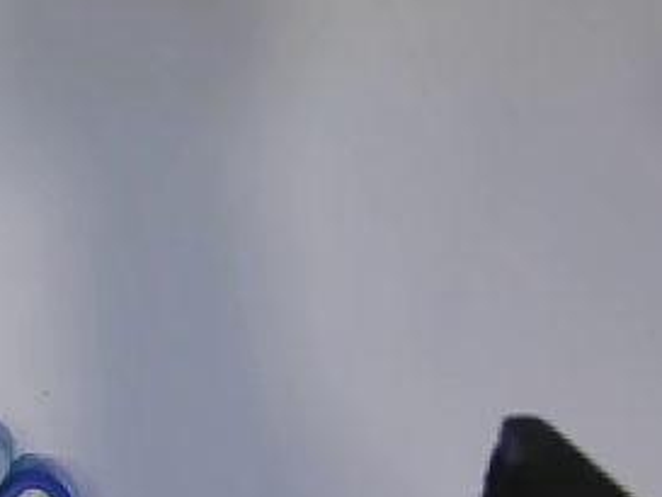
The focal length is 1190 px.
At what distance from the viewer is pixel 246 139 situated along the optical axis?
300 mm

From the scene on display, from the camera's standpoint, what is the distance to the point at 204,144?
11.71 inches

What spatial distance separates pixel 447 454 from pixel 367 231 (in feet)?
0.222

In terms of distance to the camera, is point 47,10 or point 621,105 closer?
point 47,10

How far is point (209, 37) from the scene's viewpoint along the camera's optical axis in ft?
0.960

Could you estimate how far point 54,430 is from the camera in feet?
0.990

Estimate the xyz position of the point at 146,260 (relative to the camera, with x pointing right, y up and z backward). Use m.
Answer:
(-0.047, -0.003, -0.299)

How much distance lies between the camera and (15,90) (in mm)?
283

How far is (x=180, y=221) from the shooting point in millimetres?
300

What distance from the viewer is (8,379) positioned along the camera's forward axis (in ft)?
0.971

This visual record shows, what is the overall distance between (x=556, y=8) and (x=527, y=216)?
0.182ft

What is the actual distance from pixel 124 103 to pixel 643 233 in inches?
5.78

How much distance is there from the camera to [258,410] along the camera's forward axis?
315 millimetres

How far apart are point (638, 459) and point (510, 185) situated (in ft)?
0.295

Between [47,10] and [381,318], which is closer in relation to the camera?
[47,10]

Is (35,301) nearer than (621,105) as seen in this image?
Yes

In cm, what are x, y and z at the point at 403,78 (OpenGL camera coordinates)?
(1.9, 4.4, -30.8)

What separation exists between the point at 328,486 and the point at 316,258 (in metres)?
0.063

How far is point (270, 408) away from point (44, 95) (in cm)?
10.1

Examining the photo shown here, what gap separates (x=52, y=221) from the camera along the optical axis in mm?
291

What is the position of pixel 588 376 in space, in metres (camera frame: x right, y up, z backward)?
(0.071, -0.035, -0.339)
